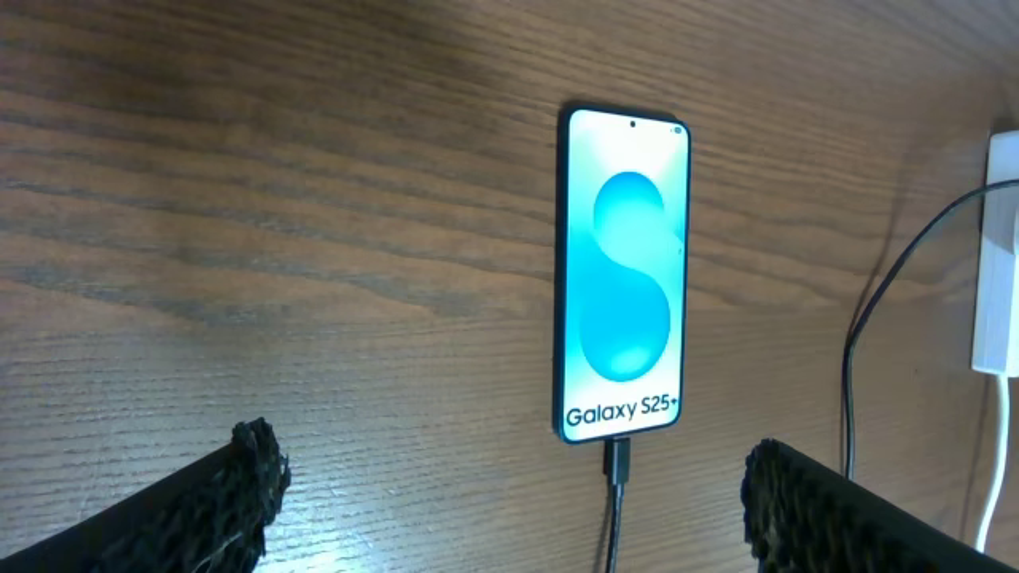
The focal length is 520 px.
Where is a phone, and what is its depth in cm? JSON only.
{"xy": [624, 145], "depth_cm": 24.6}
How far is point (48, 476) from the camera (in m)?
0.162
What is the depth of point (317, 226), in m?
0.194
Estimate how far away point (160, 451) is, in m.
0.175
